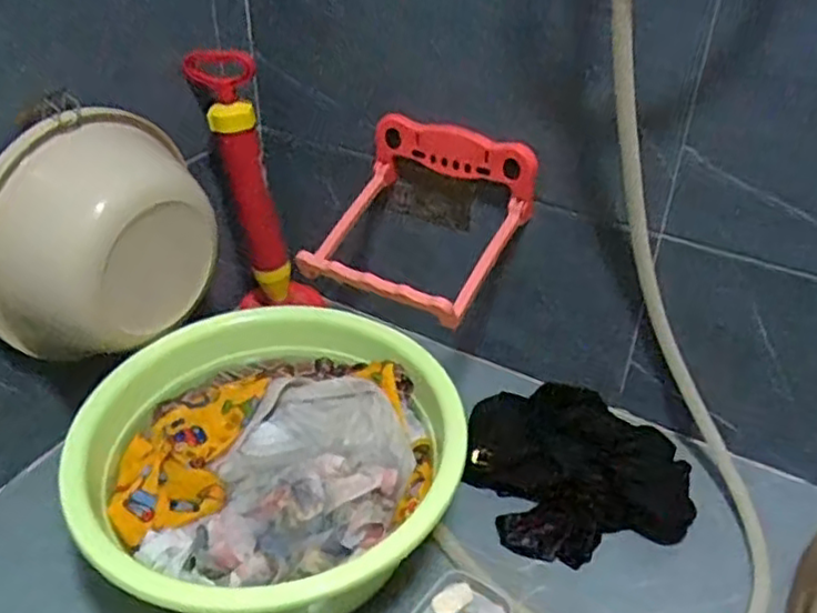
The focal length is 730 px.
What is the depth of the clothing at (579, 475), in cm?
89.4
